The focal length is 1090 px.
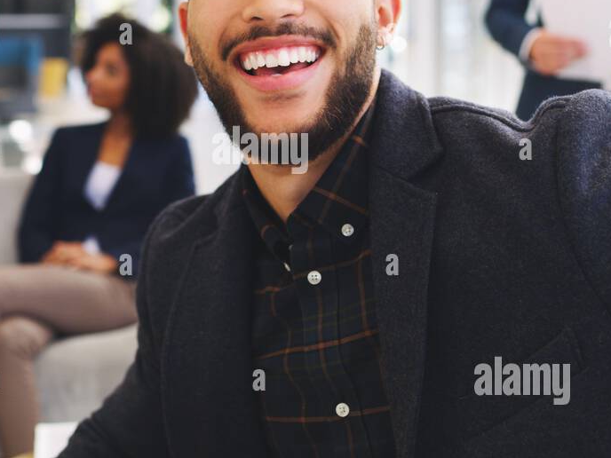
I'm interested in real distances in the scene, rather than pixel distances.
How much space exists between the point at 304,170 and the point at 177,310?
0.21 m

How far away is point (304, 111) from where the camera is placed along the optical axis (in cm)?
107

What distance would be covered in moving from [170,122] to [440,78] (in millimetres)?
9716

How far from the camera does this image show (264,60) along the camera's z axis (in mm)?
1043

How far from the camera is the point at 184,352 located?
3.80 feet

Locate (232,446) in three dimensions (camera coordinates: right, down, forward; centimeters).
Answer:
(-8, 23, 113)

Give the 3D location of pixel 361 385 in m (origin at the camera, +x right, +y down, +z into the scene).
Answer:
(0.05, 0.16, 1.09)

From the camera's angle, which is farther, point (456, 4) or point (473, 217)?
point (456, 4)

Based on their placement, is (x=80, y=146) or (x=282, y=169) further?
(x=80, y=146)

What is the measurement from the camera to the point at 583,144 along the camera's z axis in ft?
3.13

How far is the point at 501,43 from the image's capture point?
2.56 meters

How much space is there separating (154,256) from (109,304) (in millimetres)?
1787

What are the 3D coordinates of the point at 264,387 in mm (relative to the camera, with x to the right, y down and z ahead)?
(-43, 164, 1132)

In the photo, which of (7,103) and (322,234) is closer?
(322,234)

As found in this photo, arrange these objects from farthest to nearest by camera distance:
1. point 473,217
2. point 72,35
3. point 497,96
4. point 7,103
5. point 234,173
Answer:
point 72,35 → point 7,103 → point 497,96 → point 234,173 → point 473,217

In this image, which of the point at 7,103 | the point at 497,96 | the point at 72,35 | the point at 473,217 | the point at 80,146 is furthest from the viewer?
the point at 72,35

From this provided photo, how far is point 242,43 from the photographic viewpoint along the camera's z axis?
3.46 ft

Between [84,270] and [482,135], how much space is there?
2.15 m

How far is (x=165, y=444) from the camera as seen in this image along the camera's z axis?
4.02ft

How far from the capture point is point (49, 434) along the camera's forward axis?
169cm

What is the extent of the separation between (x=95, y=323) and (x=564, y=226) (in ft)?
7.25

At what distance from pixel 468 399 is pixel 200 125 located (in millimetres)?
11589

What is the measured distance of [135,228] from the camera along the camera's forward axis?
10.6 ft
